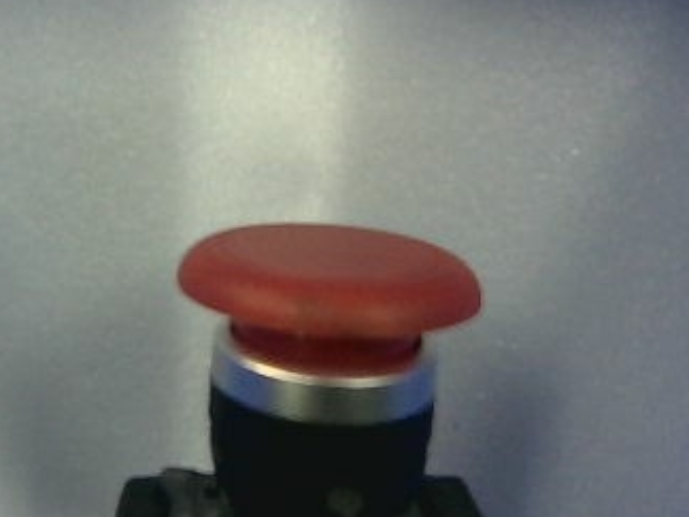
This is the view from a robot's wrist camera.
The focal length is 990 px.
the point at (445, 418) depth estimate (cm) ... 17.7
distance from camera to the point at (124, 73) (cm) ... 15.1
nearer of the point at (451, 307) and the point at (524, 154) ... point at (451, 307)
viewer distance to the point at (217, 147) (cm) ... 15.7
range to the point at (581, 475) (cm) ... 18.4
